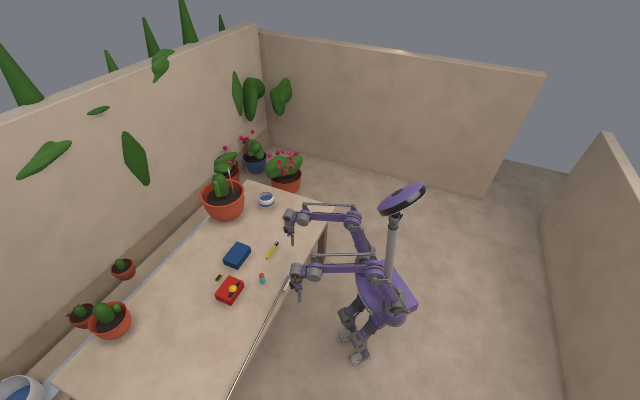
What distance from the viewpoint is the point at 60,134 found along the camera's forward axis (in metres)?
2.025

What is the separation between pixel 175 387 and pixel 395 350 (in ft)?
5.530

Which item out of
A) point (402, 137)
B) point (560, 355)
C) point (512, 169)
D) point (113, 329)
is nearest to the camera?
point (113, 329)

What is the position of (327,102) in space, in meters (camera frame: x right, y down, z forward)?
(0.097, -1.263, 3.919)

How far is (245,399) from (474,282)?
2.331 metres

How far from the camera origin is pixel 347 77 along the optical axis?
361.1 centimetres

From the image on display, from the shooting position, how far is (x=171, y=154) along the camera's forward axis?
2.971m

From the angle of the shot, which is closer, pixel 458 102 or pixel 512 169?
pixel 458 102

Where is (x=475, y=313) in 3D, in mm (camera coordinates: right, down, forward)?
(1429, 1043, 2780)

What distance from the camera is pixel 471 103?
325.3cm

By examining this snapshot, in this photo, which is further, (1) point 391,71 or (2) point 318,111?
(2) point 318,111

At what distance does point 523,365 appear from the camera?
2.459 meters

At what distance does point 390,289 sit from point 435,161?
265.0cm

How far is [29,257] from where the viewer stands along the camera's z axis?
2.063 meters

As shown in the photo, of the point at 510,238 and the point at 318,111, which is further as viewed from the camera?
the point at 318,111

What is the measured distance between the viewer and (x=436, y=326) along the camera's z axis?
2.678m

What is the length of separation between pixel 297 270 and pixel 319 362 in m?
1.252

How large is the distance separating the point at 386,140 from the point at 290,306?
7.808 feet

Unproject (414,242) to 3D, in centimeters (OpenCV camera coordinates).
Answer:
(105.7, 47.6, 338.4)

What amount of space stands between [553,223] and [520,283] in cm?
83.8

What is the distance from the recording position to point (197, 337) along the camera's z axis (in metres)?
1.803

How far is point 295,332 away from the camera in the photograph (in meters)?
2.602

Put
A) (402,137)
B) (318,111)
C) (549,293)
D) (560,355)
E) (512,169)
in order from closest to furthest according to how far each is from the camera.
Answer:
(560,355) → (549,293) → (402,137) → (318,111) → (512,169)
